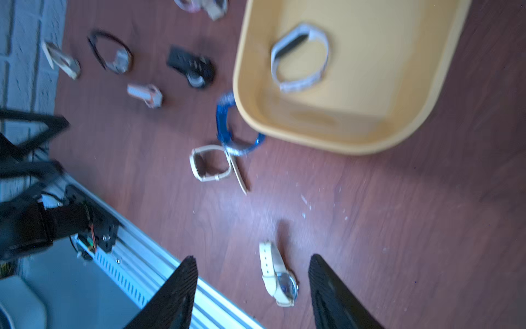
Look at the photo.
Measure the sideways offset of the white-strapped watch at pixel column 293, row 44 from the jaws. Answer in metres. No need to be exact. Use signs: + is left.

-0.04

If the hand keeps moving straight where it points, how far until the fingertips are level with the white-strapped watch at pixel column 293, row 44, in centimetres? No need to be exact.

19

